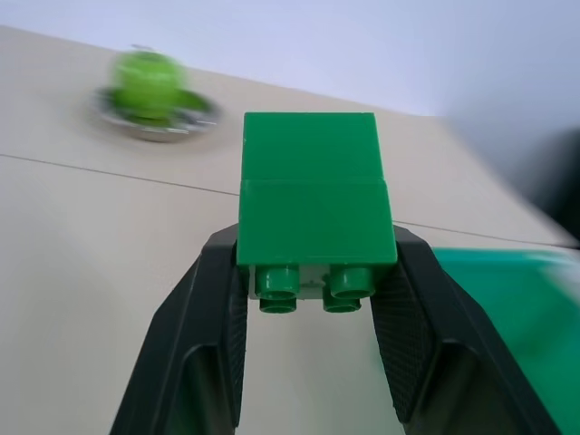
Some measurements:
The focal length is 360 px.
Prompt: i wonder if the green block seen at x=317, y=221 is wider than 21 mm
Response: yes

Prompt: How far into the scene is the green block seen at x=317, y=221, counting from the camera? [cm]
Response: approx. 7.4 cm

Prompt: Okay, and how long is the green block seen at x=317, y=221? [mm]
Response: approx. 44 mm

